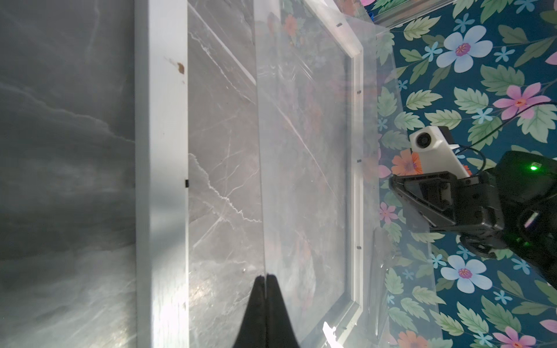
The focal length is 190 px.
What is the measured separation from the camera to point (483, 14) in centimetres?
42.1

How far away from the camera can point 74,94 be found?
0.094m

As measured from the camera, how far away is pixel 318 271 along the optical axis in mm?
276

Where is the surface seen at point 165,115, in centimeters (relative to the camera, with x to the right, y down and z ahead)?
(-5.4, -3.0, 10.2)

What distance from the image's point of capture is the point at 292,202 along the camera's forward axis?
0.229m

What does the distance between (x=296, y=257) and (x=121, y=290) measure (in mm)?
174

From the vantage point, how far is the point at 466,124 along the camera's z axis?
17.99 inches

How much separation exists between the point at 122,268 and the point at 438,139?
0.342 meters

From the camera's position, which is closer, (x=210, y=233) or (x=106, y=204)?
(x=106, y=204)

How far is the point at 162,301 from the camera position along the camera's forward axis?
10.2 centimetres

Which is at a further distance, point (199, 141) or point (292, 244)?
point (292, 244)

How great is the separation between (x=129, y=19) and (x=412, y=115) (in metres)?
0.629

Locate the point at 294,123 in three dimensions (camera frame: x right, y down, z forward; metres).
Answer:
(0.031, -0.058, 0.231)

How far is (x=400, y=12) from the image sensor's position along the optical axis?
492mm

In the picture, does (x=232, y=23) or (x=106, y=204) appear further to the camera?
(x=232, y=23)

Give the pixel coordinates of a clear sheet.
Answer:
(301, 150)

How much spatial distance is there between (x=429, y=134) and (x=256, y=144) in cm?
23.7

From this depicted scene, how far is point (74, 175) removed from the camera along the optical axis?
9.4 centimetres
